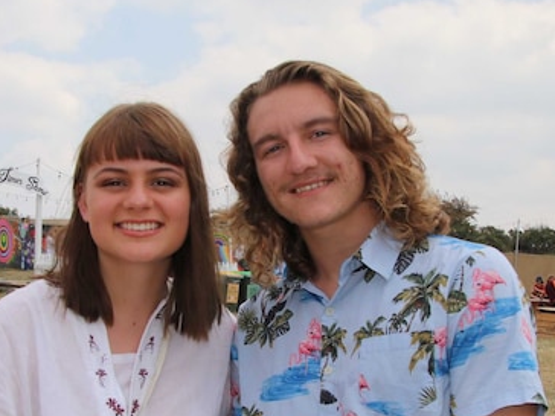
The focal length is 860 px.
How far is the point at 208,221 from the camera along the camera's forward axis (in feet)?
5.61

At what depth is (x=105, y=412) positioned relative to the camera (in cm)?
148

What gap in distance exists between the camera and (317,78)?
1576 millimetres

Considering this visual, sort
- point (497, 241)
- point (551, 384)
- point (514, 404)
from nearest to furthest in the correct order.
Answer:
1. point (514, 404)
2. point (551, 384)
3. point (497, 241)

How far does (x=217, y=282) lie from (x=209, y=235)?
0.32 feet

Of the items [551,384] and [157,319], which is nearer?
[157,319]

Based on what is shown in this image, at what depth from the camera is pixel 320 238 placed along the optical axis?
1584 mm

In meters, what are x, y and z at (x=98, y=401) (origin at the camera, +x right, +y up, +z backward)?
(-0.32, -0.34, -1.49)

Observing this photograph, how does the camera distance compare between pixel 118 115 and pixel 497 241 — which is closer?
pixel 118 115

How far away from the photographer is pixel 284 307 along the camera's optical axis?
161cm

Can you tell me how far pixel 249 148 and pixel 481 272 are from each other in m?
0.56

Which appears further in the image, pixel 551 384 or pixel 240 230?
pixel 551 384

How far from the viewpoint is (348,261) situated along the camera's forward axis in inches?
60.5

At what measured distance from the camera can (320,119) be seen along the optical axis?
1545 mm

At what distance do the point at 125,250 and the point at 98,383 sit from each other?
24 centimetres

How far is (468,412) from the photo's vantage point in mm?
1337

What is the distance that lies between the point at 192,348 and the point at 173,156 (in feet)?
1.20

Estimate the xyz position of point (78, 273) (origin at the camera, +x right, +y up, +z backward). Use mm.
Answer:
(-373, -124, -1615)

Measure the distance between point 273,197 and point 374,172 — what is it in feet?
0.62

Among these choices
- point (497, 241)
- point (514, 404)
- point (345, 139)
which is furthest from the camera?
point (497, 241)

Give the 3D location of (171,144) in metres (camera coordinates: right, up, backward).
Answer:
(-0.20, 0.12, -1.61)

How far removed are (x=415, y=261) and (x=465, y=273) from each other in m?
0.10

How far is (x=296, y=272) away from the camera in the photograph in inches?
65.1
